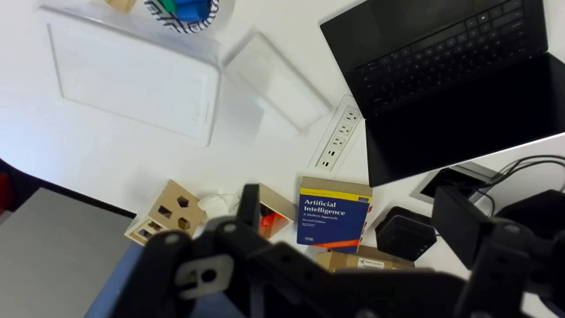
Checking: how far is the blue book at (333, 225) from my camera right now? Round it.
34 in
Checking: how far is the small wooden box at (280, 198) from my camera right now? Round it.
35 in
Checking: how far is the wooden cube at (174, 207) from my camera right now? Round it.
35 in
Checking: how far is the plastic tub at (132, 80) from my camera right now? Round it.
24 in
